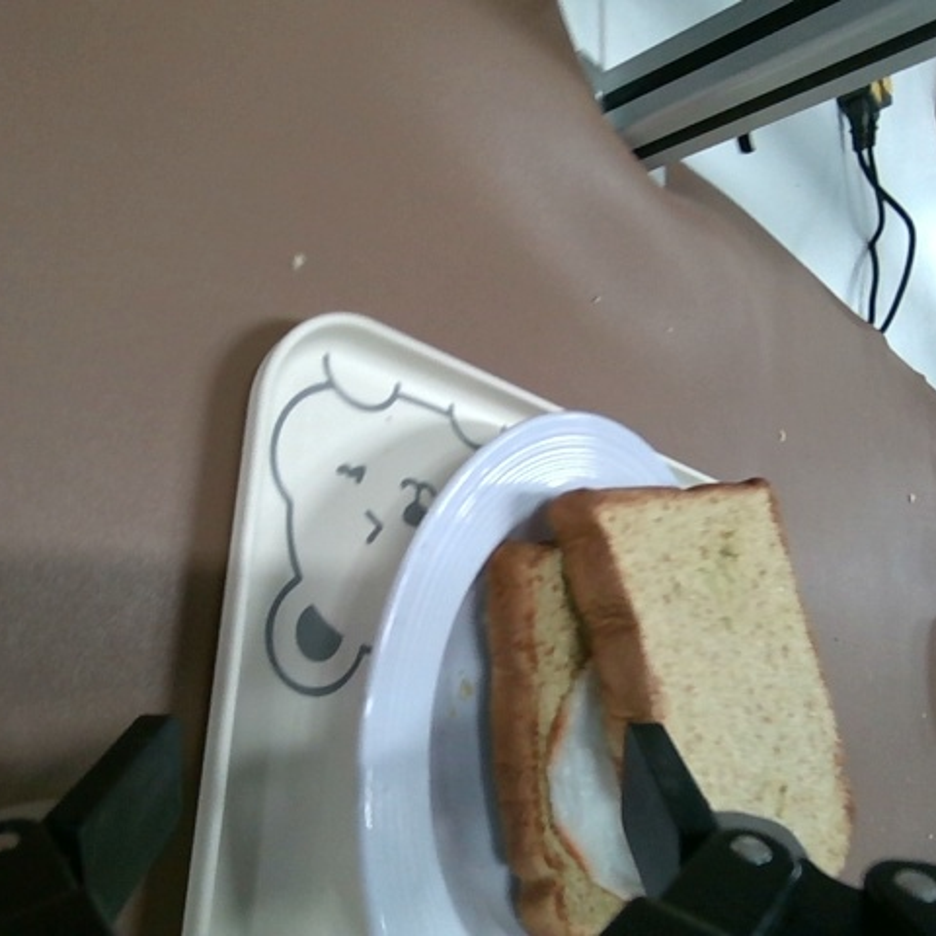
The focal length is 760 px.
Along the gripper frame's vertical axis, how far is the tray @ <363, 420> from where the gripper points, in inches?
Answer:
up by 2.9
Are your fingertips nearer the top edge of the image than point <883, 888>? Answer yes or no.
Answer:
yes
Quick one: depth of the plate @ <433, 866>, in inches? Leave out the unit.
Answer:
8.0
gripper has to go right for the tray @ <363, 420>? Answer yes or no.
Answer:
no
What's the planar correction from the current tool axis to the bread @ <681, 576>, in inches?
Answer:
right by 3.4, then up by 0.8
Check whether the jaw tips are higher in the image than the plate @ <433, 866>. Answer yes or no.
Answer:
yes
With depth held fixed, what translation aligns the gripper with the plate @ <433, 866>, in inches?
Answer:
right by 0.2, then down by 1.9
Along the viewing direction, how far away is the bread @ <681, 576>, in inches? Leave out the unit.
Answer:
9.9
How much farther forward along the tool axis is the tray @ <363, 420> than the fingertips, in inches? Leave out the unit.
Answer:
3.4
